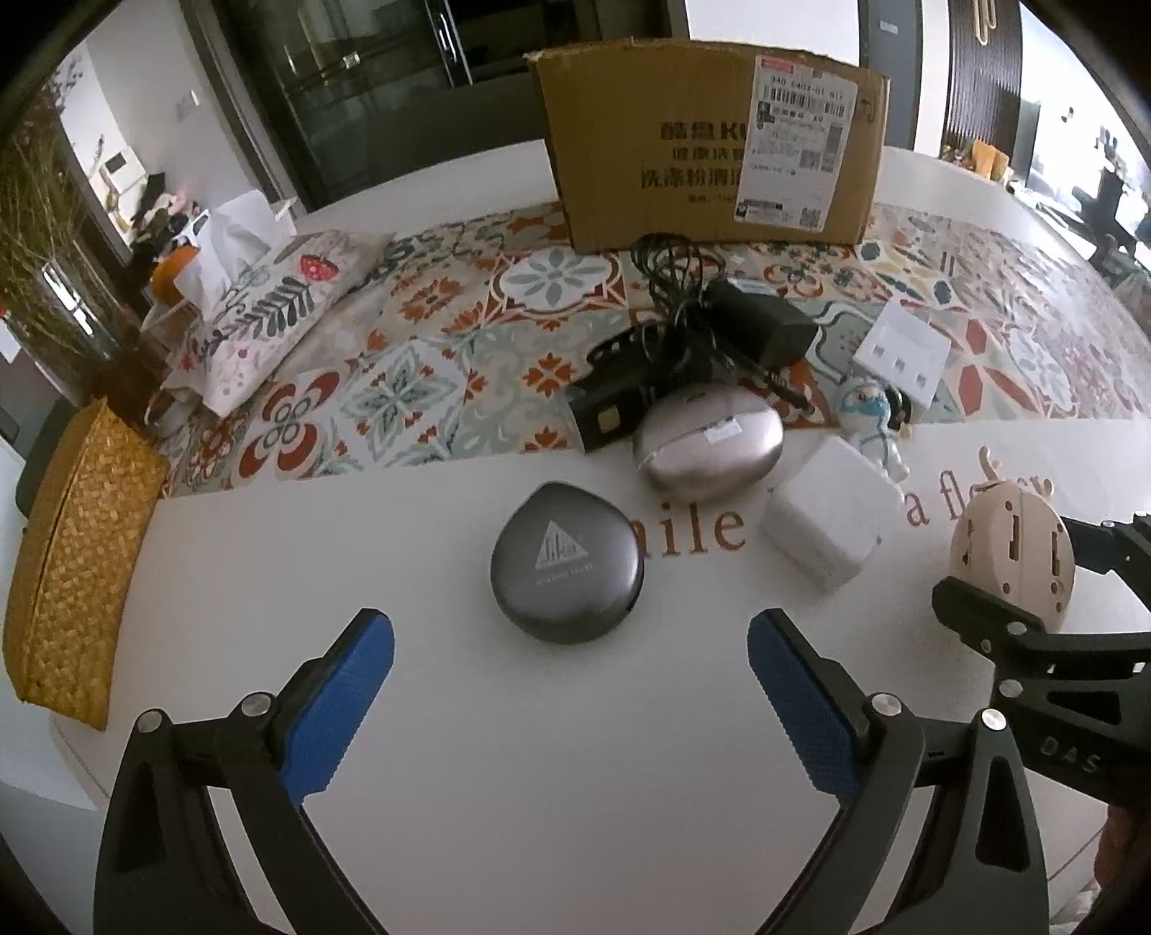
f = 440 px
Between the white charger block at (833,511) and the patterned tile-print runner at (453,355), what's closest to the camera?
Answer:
The white charger block is closest.
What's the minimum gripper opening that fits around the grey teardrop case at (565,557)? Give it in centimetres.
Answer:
About 5 centimetres.
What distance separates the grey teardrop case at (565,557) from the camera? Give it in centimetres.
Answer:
It's roughly 15 centimetres from the lens.
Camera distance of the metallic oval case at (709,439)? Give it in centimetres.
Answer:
Its depth is about 16 centimetres.
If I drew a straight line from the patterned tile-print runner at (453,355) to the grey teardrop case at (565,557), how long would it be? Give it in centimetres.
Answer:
It comes to 17 centimetres.
